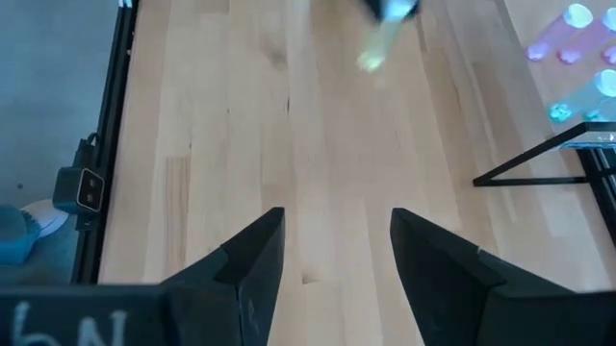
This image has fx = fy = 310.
Q1. Determine the axial distance between the fingertips and the pink bottle at (576, 18).
A1. 26.0 centimetres

Q2. Identify whether the pink bottle at (576, 18) is left or right of the gripper in the image.
A2. Right

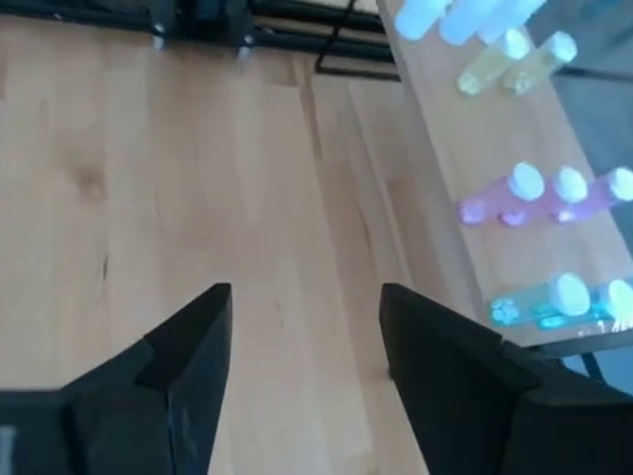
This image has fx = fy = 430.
Q3. Determine the axial distance between the fingertips and the pink bottle at (516, 190).
A3. 20.0 centimetres

Q4. Identify whether the white bottle at (454, 27) is left or right of the gripper in the image.
A4. Right

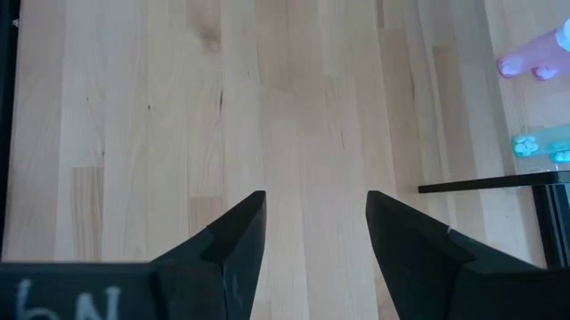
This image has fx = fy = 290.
Q5. Determine the axial distance between the fingertips and the pink bottle.
A5. 18.6 centimetres

Q6. Identify whether the pink bottle is left or right of the gripper in the image.
A6. Right

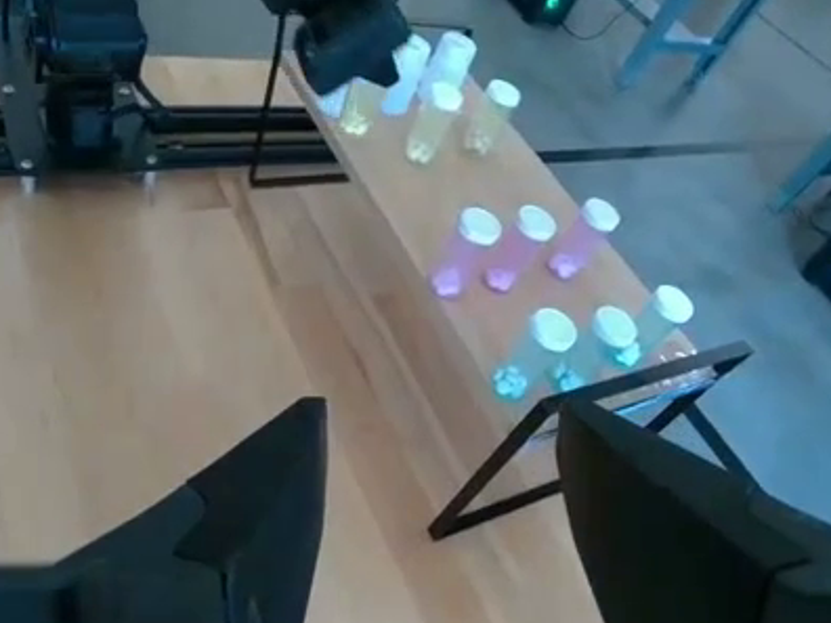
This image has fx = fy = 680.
Q7. Determine the axial distance between the fingertips and the pale yellow bottle at (437, 114).
A7. 44.8 centimetres

Q8. Identify whether the pink bottle at (580, 242) is left or right of the gripper in the image.
A8. Right

